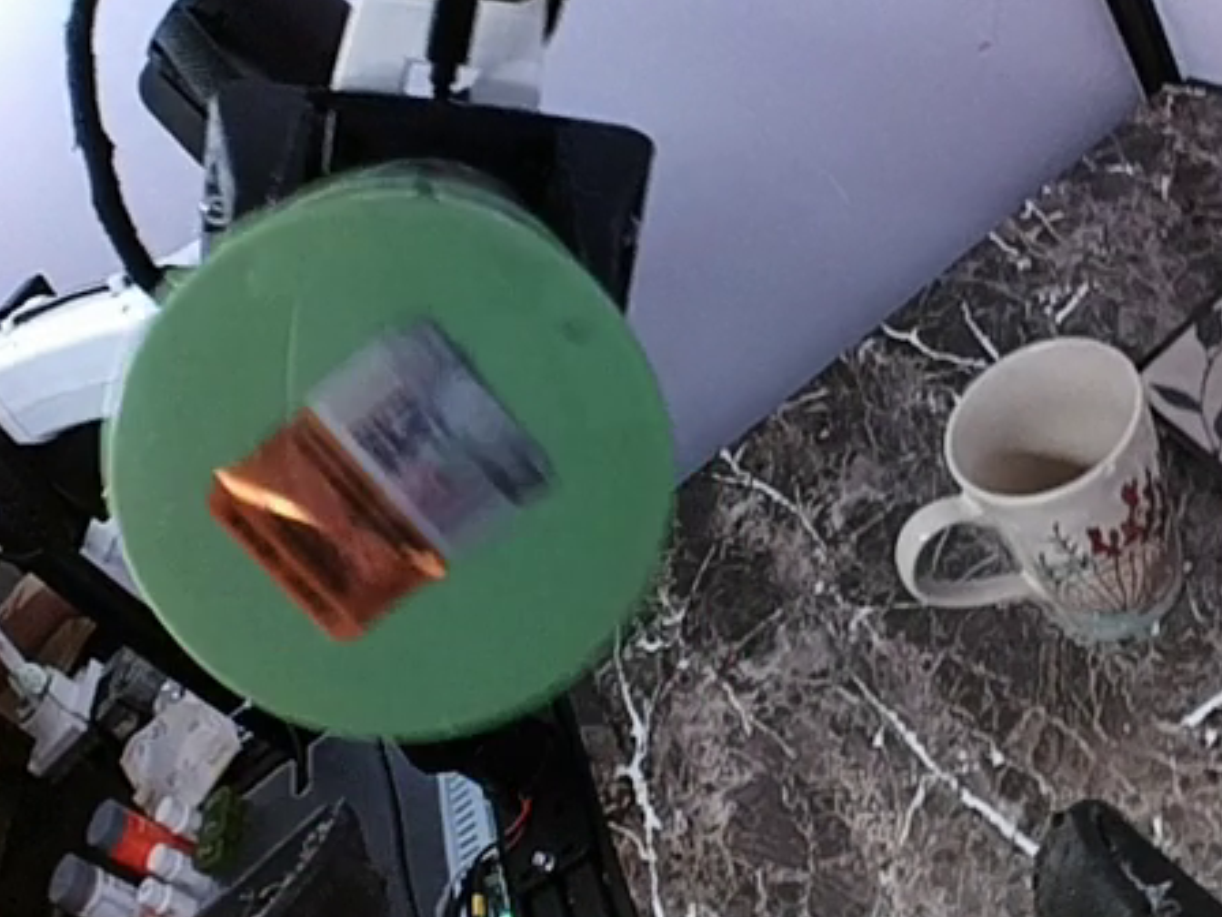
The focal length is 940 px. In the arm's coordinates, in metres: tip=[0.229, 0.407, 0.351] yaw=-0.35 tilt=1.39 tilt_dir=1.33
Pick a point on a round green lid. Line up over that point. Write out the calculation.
Round green lid: at (366, 260)
Spot straight below the gripper: (711, 861)
Gap right in the image ≈ 0.013 m (measured in the arm's xy plane; from this camera angle, the point appears left of the landing spot)
Gap up in the image ≈ 0.014 m
Image right, in the arm's axes = (cos(yaw), sin(yaw)) = (cos(-0.35), sin(-0.35)) = (0.939, -0.343)
Image up, in the arm's axes = (-sin(yaw), cos(yaw)) = (0.343, 0.939)
Move = gap right × image right + gap up × image up = 0.013 × (0.939, -0.343) + 0.014 × (0.343, 0.939) = (0.017, 0.009) m
New position = tip + move = (0.229, 0.407) + (0.017, 0.009) = (0.246, 0.416) m
Length of the move = √(0.017² + 0.009²) = 0.019 m
Lined up before moving (within 0.02 m)? 0.019 < 0.02, so yes
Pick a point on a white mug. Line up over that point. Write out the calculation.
White mug: at (1051, 440)
Spot straight below the gripper: (711, 861)
Gap right in the image ≈ 0.043 m
Gap up in the image ≈ 0.279 m
Image right, in the arm's axes = (cos(yaw), sin(yaw)) = (cos(-0.35), sin(-0.35)) = (0.939, -0.343)
Image up, in the arm's axes = (-sin(yaw), cos(yaw)) = (0.343, 0.939)
Move = gap right × image right + gap up × image up = 0.043 × (0.939, -0.343) + 0.279 × (0.343, 0.939) = (0.136, 0.247) m
New position = tip + move = (0.229, 0.407) + (0.136, 0.247) = (0.365, 0.654) m
Length of the move = √(0.136² + 0.247²) = 0.282 m
Lined up before moving (within 0.02 m)? 0.282 ≥ 0.02, so no
